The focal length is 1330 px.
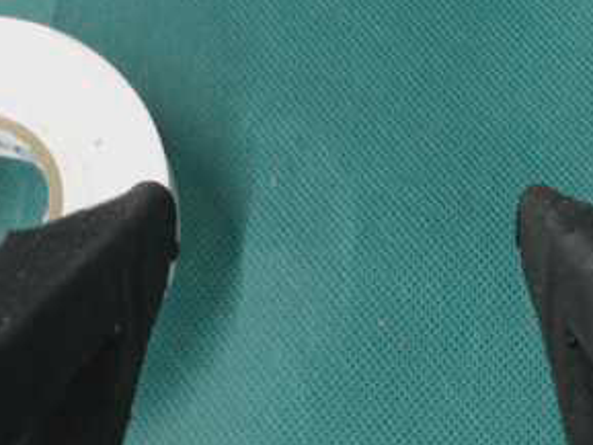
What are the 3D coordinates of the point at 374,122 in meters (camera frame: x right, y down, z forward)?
(0.016, -0.020, 0.271)

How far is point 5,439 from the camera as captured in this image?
0.11 m

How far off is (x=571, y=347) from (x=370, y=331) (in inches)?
4.81

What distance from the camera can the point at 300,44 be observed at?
27.6 cm

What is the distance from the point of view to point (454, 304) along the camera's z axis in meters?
0.26

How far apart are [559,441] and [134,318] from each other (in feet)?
0.42

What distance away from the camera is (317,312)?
0.855ft

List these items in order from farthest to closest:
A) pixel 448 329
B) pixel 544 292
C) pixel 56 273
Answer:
pixel 448 329, pixel 544 292, pixel 56 273

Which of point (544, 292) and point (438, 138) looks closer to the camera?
point (544, 292)

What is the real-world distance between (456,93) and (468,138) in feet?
0.03

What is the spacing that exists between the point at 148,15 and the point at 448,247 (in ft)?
0.26

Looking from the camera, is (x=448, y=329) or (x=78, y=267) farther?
(x=448, y=329)

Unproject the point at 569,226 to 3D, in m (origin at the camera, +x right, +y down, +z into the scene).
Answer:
(0.028, 0.000, 0.135)

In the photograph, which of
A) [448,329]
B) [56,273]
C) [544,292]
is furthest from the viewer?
[448,329]

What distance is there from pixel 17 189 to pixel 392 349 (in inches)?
3.20

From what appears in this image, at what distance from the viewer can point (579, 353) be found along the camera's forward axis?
5.34 inches

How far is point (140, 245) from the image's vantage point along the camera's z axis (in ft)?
0.48

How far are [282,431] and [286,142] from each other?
0.06m

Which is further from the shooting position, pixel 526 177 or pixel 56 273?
pixel 526 177

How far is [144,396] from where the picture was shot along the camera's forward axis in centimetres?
25.9

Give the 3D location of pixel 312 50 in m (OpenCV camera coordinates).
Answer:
(0.003, -0.036, 0.275)

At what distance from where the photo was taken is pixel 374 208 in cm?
26.6

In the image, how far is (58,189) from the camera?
250 millimetres
